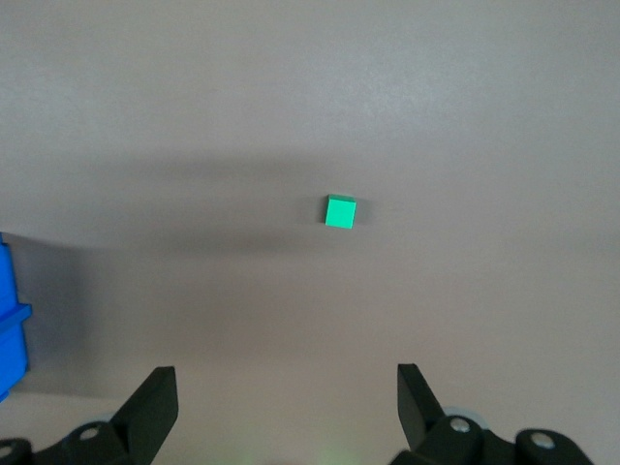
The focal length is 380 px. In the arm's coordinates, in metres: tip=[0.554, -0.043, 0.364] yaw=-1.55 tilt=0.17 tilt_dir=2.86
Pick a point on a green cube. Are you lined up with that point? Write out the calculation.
Green cube: at (341, 207)
Going straight down, the gripper lands at: (315, 203)
Error right in the image ≈ 0.035 m
Error up in the image ≈ 0.001 m
Image right, in the arm's axes = (cos(yaw), sin(yaw)) = (cos(-1.55), sin(-1.55)) = (0.021, -1.000)
Image up, in the arm's axes = (-sin(yaw), cos(yaw)) = (1.000, 0.021)
Move = error right × image right + error up × image up = 0.035 × (0.021, -1.000) + 0.001 × (1.000, 0.021) = (0.002, -0.035) m
Goal = tip + move = (0.554, -0.043) + (0.002, -0.035) = (0.556, -0.078) m
Length of the move = √(0.002² + (-0.035)²) = 0.035 m
Lined up (within 0.02 m)? 0.035 ≥ 0.02, so no
